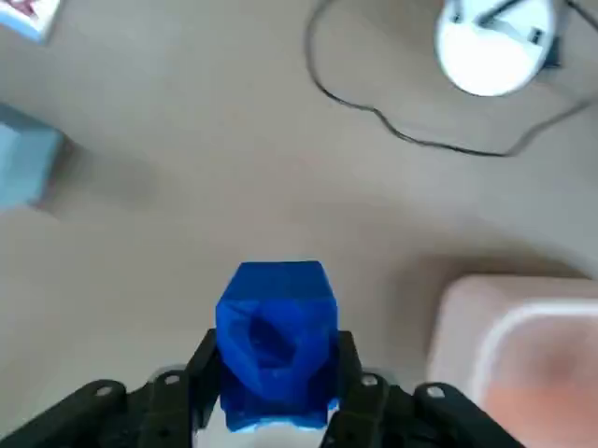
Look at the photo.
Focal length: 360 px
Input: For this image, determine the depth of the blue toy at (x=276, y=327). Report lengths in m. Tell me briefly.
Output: 0.133 meters.
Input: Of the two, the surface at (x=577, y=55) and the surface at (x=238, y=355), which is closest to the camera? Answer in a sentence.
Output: The surface at (x=238, y=355) is closer.
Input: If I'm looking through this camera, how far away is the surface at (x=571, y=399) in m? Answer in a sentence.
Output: It's roughly 0.569 meters from the lens.
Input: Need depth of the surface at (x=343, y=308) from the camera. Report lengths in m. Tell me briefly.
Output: 0.524 meters from the camera.
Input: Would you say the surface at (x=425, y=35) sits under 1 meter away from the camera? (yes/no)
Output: yes
